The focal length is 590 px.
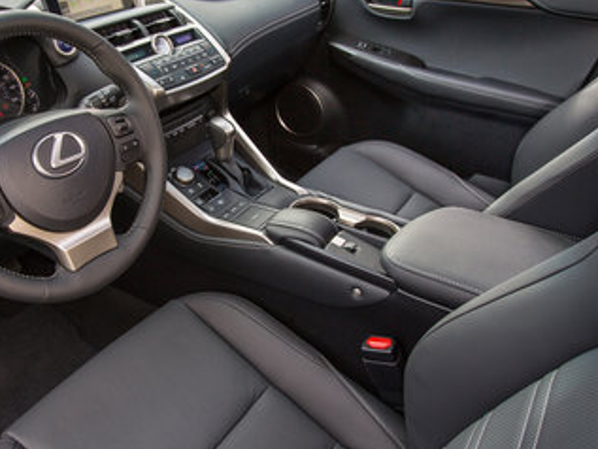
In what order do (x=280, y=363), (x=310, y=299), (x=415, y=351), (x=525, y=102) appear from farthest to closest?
(x=525, y=102) → (x=310, y=299) → (x=280, y=363) → (x=415, y=351)

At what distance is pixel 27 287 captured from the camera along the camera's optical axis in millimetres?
986

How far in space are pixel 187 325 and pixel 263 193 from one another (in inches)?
26.5

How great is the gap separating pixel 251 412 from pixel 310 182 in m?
0.95

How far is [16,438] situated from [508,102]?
5.85 ft

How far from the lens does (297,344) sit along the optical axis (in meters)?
1.21

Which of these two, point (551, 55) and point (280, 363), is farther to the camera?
point (551, 55)

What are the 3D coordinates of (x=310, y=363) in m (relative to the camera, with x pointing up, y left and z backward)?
(-0.27, -0.02, -1.18)

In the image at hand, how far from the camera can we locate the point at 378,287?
128 centimetres

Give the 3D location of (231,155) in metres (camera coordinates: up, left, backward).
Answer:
(0.22, 0.22, -1.87)

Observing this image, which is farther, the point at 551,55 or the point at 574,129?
the point at 551,55

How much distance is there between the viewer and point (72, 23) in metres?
1.08

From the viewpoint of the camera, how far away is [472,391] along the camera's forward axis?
0.86 m

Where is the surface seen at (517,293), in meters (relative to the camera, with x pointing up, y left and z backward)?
(-0.09, -0.30, -0.87)

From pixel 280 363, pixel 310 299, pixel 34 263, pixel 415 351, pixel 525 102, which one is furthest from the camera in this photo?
pixel 525 102

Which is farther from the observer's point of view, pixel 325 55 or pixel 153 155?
pixel 325 55

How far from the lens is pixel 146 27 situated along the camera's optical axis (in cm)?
169

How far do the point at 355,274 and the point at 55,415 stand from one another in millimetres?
674

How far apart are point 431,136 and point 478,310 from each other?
150cm

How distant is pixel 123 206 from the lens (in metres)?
1.60

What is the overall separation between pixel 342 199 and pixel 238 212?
0.34 m

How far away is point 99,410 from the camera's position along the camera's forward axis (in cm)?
104

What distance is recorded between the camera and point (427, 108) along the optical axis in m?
2.27
